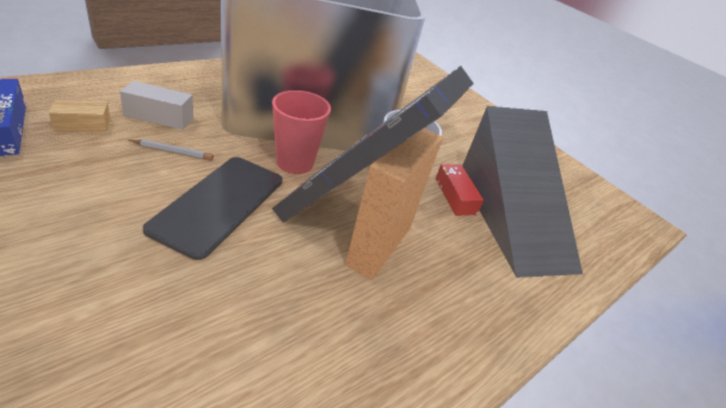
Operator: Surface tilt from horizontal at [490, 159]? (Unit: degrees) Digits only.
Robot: 88
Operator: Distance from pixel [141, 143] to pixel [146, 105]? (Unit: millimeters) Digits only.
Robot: 60
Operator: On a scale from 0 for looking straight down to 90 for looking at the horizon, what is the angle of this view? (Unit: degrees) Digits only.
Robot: 49
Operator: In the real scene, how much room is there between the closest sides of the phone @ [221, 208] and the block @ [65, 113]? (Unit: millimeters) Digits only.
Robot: 150
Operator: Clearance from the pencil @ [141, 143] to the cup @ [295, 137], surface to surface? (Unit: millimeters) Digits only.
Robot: 74
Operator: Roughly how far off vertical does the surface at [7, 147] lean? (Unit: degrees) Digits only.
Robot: 0
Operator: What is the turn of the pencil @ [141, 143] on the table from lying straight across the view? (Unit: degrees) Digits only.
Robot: 6
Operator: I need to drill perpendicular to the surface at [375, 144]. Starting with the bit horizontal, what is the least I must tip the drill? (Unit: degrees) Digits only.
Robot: 0
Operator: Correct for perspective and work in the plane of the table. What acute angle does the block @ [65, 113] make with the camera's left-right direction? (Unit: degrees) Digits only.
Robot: 15
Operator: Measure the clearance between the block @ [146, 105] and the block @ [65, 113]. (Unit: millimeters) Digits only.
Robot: 15
